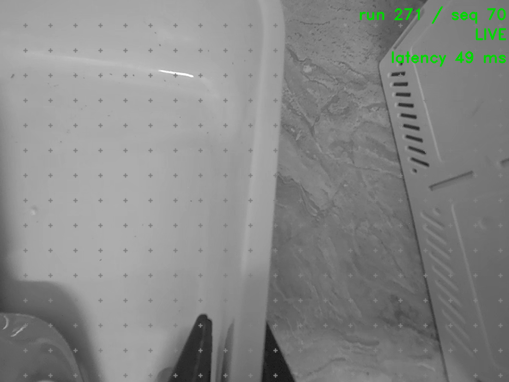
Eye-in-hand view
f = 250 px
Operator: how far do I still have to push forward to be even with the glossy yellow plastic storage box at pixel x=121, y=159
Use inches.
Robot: 2.5 inches
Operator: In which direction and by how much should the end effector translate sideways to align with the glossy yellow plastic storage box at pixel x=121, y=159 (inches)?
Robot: left: 2.4 inches
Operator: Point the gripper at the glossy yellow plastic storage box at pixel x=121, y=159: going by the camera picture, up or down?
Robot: up
